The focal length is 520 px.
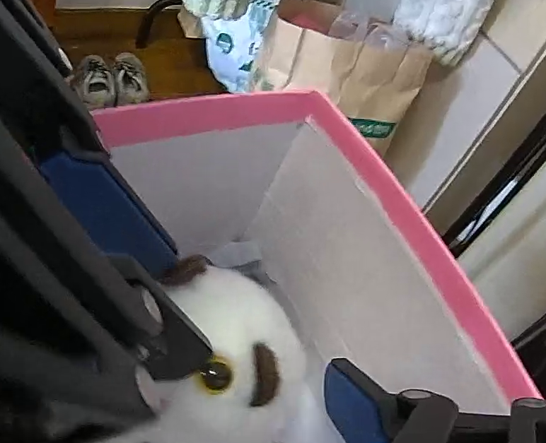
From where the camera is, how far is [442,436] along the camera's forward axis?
0.08 metres

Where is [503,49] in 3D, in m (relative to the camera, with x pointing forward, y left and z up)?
(0.945, -0.465, 0.344)

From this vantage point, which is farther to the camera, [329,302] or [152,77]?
[152,77]

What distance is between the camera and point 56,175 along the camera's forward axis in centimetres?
11.5

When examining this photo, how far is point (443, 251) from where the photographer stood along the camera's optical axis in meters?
0.17

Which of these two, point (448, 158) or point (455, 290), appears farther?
point (448, 158)

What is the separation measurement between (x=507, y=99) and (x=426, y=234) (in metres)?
0.94

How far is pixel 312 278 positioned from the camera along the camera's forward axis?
218 millimetres

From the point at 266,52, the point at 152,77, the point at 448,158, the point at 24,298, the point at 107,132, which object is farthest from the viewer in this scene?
the point at 152,77

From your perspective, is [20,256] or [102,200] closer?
[20,256]

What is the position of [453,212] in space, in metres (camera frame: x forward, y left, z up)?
(1.231, -0.439, 0.026)

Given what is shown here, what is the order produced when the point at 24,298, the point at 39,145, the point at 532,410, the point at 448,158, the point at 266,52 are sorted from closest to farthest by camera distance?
1. the point at 24,298
2. the point at 532,410
3. the point at 39,145
4. the point at 266,52
5. the point at 448,158

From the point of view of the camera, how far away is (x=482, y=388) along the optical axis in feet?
0.51

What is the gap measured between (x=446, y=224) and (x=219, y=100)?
1.18 m

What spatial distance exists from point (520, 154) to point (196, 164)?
0.58m

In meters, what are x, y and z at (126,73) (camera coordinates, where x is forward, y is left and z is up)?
(1.245, 0.357, 0.374)

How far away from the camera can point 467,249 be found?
1.02 m

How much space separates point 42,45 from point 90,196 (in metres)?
0.04

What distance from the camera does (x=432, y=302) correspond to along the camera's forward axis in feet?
0.56

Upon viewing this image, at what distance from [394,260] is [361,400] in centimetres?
7.6

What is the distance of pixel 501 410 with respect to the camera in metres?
0.15

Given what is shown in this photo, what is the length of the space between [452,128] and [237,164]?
100.3cm

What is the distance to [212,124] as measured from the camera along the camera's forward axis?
0.17 m
